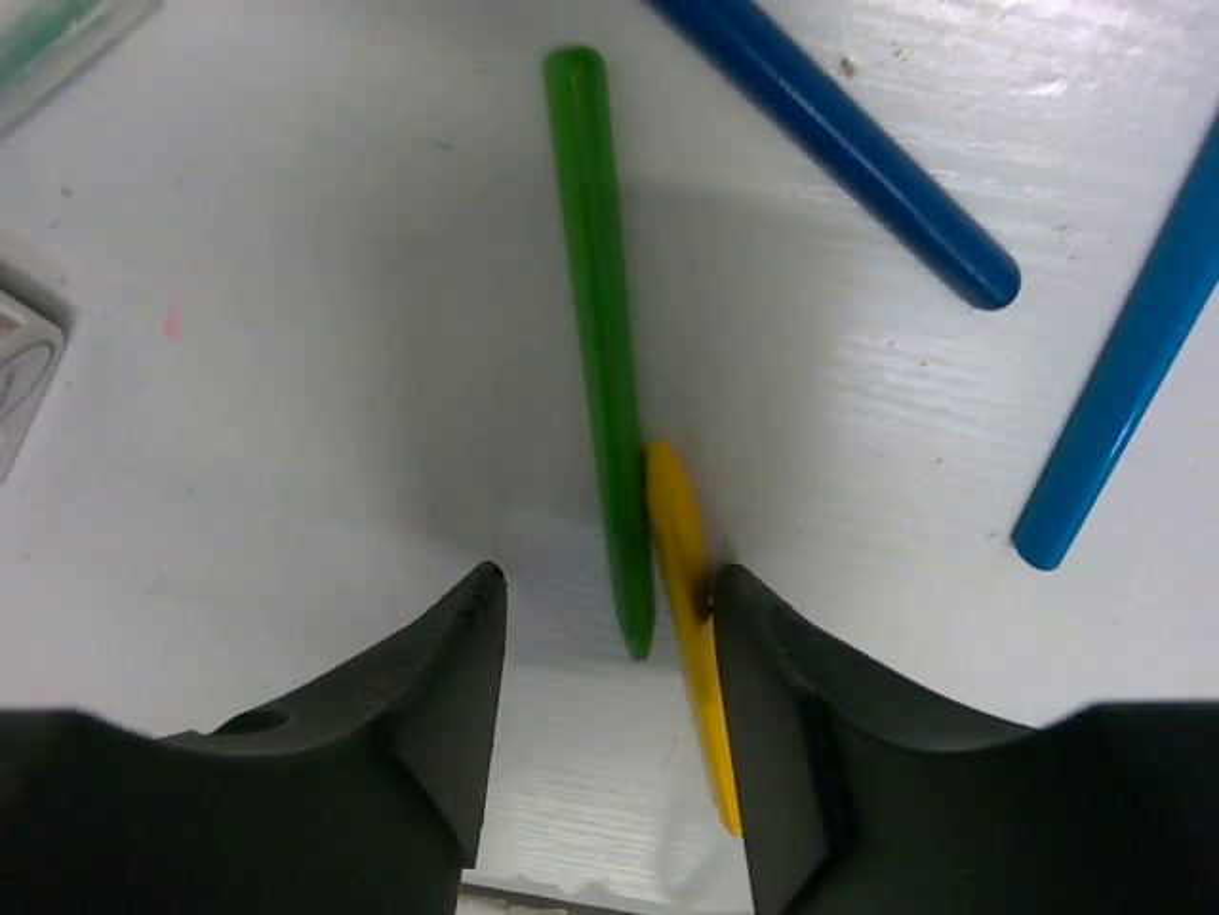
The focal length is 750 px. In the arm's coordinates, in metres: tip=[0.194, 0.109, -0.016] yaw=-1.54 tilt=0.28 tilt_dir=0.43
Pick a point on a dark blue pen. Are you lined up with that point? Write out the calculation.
Dark blue pen: at (734, 33)
Going straight down, the gripper lands at: (609, 575)
Offset right in the image ≈ 0.018 m
Offset up in the image ≈ 0.094 m
Image right, in the arm's axes = (cos(yaw), sin(yaw)) = (cos(-1.54), sin(-1.54)) = (0.031, -1.000)
Image up, in the arm's axes = (-sin(yaw), cos(yaw)) = (1.000, 0.031)
Move = offset right × image right + offset up × image up = 0.018 × (0.031, -1.000) + 0.094 × (1.000, 0.031) = (0.095, -0.015) m
New position = tip + move = (0.194, 0.109) + (0.095, -0.015) = (0.289, 0.094) m
Distance to move = √(0.095² + (-0.015)²) = 0.096 m
Lined up (within 0.02 m)? 0.096 ≥ 0.02, so no
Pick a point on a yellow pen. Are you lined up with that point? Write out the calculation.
Yellow pen: at (671, 494)
Going straight down, the gripper lands at: (609, 575)
Offset right in the image ≈ 0.012 m
Offset up in the image ≈ 0.023 m
Image right, in the arm's axes = (cos(yaw), sin(yaw)) = (cos(-1.54), sin(-1.54)) = (0.031, -1.000)
Image up, in the arm's axes = (-sin(yaw), cos(yaw)) = (1.000, 0.031)
Move = offset right × image right + offset up × image up = 0.012 × (0.031, -1.000) + 0.023 × (1.000, 0.031) = (0.023, -0.011) m
New position = tip + move = (0.194, 0.109) + (0.023, -0.011) = (0.217, 0.098) m
Distance to move = √(0.023² + (-0.011)²) = 0.025 m
Lined up (within 0.02 m)? 0.025 ≥ 0.02, so no
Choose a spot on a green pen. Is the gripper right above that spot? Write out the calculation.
Green pen: at (578, 96)
Going straight down, the gripper lands at: (609, 575)
Offset right in the image ≈ -0.002 m
Offset up in the image ≈ 0.088 m
Image right, in the arm's axes = (cos(yaw), sin(yaw)) = (cos(-1.54), sin(-1.54)) = (0.031, -1.000)
Image up, in the arm's axes = (-sin(yaw), cos(yaw)) = (1.000, 0.031)
Move = offset right × image right + offset up × image up = -0.002 × (0.031, -1.000) + 0.088 × (1.000, 0.031) = (0.088, 0.005) m
New position = tip + move = (0.194, 0.109) + (0.088, 0.005) = (0.282, 0.114) m
Distance to move = √(0.088² + 0.005²) = 0.088 m
Lined up (within 0.02 m)? 0.088 ≥ 0.02, so no
